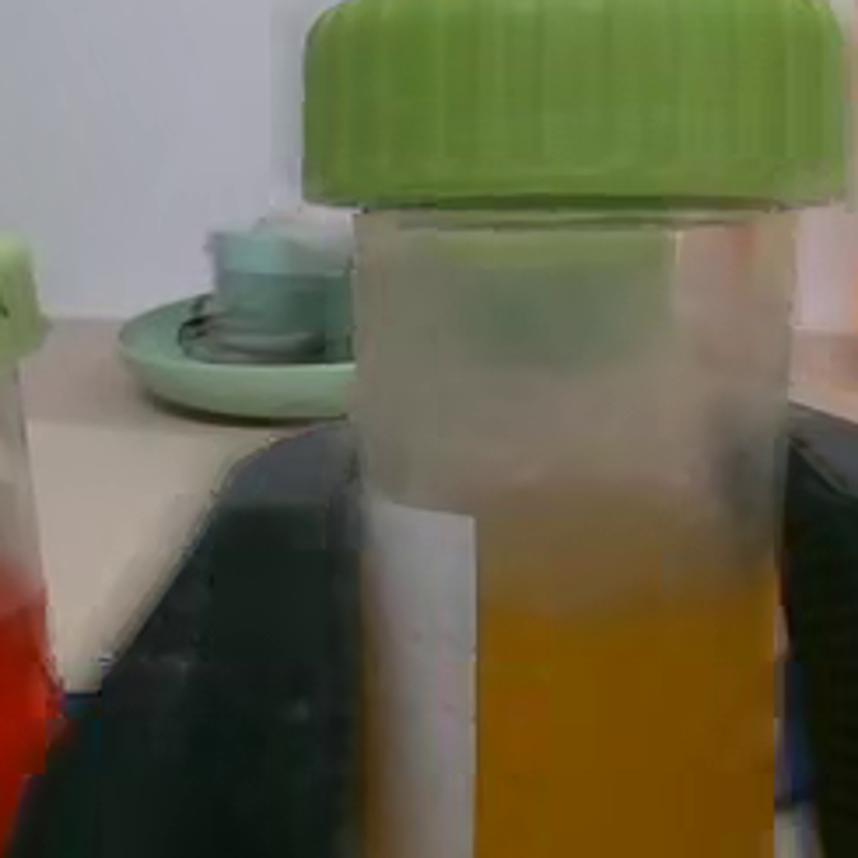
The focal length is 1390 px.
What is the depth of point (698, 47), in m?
0.073
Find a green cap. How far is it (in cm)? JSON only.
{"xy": [534, 85], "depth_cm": 7.3}
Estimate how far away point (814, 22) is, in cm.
7.8
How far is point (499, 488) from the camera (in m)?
0.079
